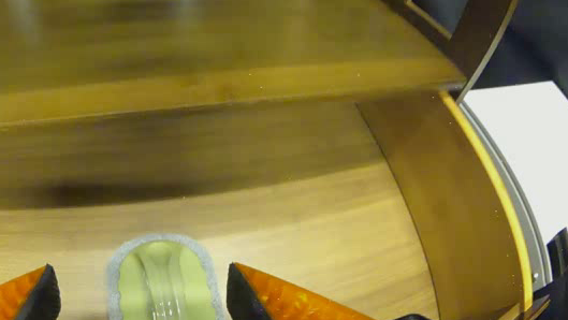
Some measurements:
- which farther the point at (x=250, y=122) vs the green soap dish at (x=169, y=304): The point at (x=250, y=122).
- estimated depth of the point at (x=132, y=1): 232 mm.
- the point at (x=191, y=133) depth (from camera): 297 mm.
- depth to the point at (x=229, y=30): 230 mm.
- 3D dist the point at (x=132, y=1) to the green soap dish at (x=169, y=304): 254 mm.
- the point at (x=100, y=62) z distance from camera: 182 mm.
